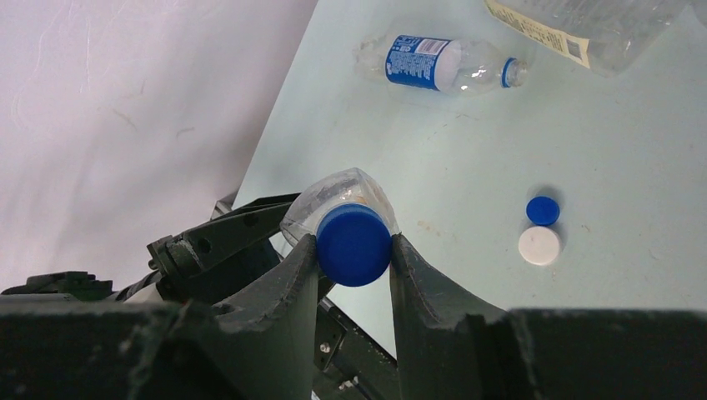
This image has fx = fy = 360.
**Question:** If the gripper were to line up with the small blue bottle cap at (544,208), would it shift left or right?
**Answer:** Right.

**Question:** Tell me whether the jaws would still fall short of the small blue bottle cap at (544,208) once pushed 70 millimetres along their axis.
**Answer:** yes

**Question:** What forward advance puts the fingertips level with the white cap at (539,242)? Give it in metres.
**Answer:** Roughly 0.115 metres ahead of the tips.

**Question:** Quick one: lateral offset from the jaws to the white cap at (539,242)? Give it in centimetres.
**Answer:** 18.5 centimetres to the right to line up with the white cap at (539,242).

